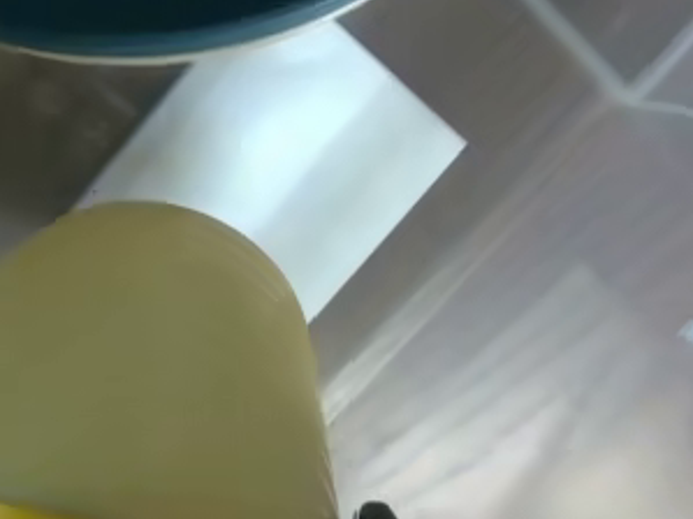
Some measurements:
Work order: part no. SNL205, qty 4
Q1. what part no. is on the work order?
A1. SNL205

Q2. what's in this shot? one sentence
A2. A close-up of a large rounded tan-yellow object and a flat white rectangle on a grey tiled surface, with a curved teal object at the top edge.

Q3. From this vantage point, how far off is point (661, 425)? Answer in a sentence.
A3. Its depth is about 0.243 m.

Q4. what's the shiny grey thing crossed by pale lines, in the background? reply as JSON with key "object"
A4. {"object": "tiled surface"}

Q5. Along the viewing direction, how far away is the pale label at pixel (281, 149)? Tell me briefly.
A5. Close to 0.211 m.

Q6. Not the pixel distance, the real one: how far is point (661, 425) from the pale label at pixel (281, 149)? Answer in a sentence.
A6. It comes to 0.149 m.

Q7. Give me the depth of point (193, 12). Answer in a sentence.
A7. The camera is 0.123 m from point (193, 12).

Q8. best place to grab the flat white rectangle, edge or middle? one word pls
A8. Edge

